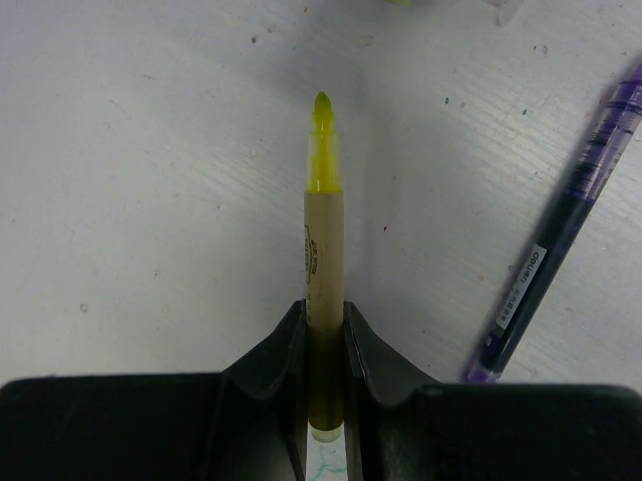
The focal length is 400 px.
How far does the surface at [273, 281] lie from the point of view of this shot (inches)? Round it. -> around 6 in
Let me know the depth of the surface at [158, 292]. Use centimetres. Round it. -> around 17 cm
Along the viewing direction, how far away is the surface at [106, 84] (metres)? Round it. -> around 0.16 m
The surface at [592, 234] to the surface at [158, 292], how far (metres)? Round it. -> around 0.17 m
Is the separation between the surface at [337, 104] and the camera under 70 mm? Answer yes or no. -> no
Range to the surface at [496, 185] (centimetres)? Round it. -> around 13 cm
